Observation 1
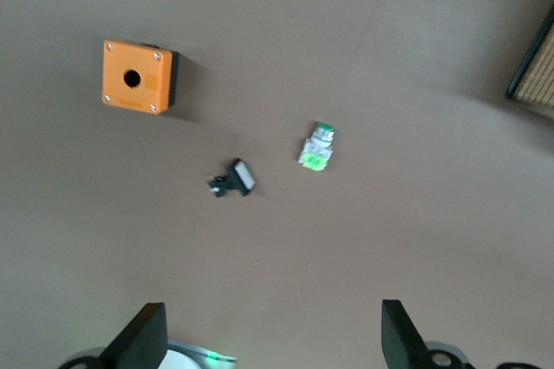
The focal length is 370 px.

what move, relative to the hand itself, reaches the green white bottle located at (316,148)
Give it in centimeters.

Move the gripper 3.4 centimetres right, 6.4 centimetres up and 35.8 centimetres forward.

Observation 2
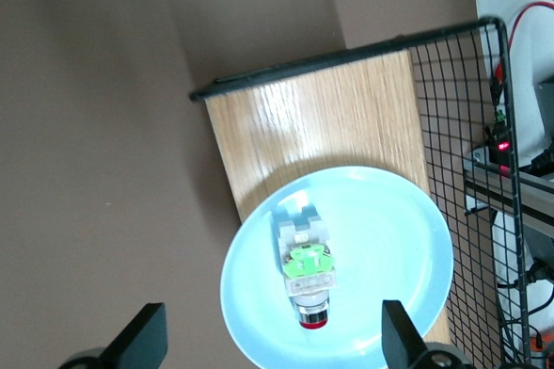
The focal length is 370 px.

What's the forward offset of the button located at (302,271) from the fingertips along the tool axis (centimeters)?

9.4 centimetres in the pointing direction.

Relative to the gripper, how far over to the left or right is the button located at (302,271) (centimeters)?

Close to 1.3 centimetres right.

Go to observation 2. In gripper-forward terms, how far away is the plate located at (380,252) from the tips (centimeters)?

Around 14.1 centimetres forward.

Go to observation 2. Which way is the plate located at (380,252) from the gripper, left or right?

Right.

